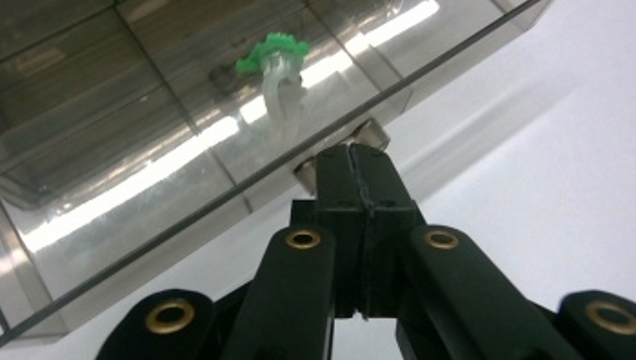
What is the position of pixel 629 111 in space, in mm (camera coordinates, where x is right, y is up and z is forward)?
(159, 35, 199)

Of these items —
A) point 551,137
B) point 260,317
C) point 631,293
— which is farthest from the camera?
point 551,137

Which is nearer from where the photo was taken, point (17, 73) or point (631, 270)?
point (631, 270)

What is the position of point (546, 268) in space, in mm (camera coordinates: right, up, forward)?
(100, -39, 169)

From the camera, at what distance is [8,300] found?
0.17 metres

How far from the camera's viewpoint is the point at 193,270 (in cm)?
17.0

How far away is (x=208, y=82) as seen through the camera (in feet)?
0.63

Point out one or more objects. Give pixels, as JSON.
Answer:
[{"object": "smoky clear plastic drawer", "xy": [162, 157]}]

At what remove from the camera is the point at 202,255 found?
0.17 metres

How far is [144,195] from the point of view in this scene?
184 mm

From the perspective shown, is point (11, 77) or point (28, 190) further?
point (11, 77)

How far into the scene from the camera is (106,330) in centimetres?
16.1

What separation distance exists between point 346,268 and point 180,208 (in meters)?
0.12

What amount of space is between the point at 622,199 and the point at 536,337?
0.562 ft

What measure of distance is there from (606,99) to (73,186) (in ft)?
0.87

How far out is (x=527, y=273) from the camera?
16.9cm

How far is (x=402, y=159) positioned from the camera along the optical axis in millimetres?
189

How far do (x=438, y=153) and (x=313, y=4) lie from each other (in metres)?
0.10
